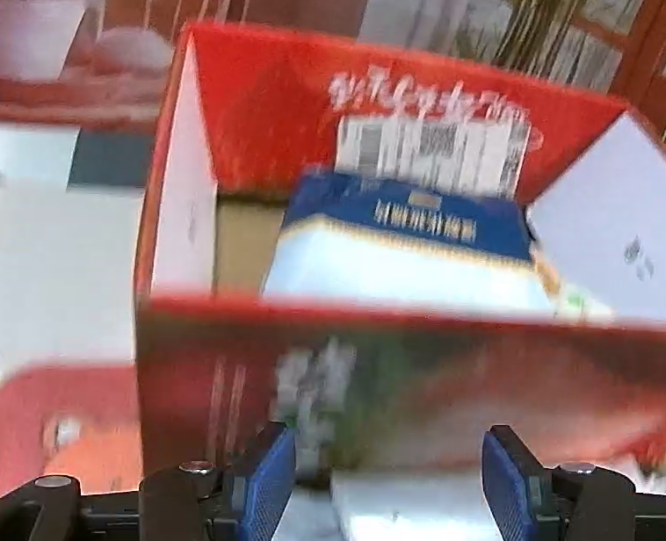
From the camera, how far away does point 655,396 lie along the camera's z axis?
25.3cm

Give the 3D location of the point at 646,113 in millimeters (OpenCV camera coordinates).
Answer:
(346, -177, 660)

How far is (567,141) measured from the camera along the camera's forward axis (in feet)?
1.371

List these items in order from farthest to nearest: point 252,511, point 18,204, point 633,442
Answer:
point 18,204 > point 633,442 > point 252,511

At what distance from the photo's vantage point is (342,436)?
0.239 m

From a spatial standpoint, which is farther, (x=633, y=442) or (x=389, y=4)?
(x=389, y=4)

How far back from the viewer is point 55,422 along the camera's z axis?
11.10 inches

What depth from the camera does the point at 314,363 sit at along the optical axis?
8.28 inches

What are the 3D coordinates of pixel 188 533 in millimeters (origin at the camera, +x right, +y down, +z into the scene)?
(-19, 34, 80)

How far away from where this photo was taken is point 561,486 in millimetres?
97

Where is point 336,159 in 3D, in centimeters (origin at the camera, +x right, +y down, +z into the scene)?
(0.1, -6.9, 40.6)

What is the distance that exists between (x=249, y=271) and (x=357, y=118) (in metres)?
0.112

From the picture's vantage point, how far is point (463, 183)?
1.400ft

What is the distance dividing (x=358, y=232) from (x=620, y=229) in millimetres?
173

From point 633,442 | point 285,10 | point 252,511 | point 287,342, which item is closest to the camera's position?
point 252,511

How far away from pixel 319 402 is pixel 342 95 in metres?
0.214

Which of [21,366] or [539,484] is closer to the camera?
[539,484]

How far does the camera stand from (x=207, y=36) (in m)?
0.343

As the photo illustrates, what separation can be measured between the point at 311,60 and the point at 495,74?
0.113 meters

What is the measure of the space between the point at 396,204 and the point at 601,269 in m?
0.138

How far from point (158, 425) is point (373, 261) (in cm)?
12.8

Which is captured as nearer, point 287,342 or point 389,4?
point 287,342

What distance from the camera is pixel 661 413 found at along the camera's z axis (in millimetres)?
264
